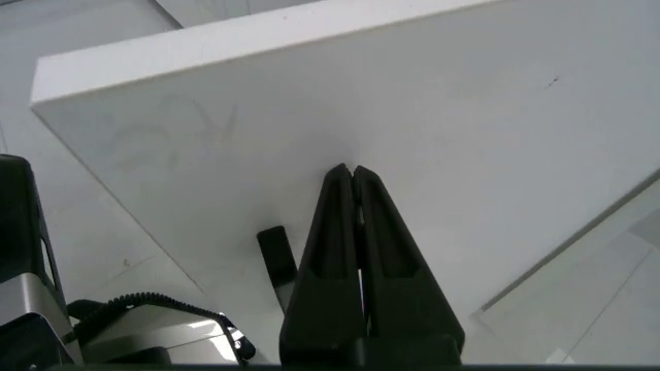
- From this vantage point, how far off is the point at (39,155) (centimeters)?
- 100.2 centimeters
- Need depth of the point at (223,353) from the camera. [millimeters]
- 522 millimeters
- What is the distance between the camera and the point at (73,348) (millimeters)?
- 357 millimeters
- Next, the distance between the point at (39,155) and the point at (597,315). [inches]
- 59.9 inches
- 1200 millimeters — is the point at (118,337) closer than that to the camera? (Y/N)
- Y
